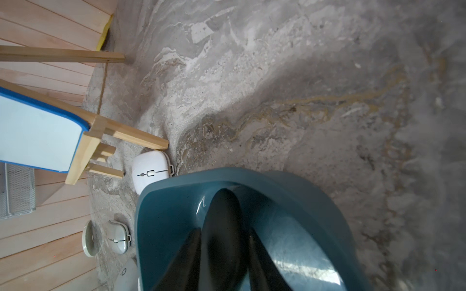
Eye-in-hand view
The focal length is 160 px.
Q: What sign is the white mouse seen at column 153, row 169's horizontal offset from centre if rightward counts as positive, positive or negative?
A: negative
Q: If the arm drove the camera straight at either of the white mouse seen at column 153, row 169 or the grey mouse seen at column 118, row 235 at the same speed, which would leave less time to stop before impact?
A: the white mouse
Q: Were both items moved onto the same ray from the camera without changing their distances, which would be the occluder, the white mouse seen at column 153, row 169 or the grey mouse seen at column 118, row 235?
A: the white mouse
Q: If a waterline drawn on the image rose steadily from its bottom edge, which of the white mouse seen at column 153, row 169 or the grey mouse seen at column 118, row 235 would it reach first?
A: the grey mouse
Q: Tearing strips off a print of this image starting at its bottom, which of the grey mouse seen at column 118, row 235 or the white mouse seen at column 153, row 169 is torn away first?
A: the grey mouse
